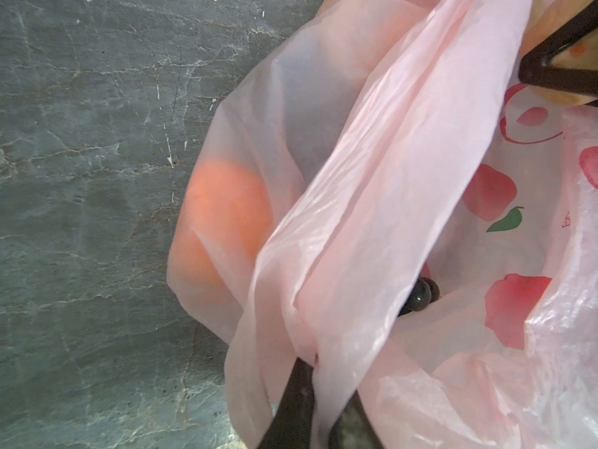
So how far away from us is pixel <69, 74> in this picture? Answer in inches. 5.8 inches
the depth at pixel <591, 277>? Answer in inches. 3.4 inches
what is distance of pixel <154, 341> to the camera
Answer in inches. 5.4 inches
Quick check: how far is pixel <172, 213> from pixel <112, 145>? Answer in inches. 1.9 inches
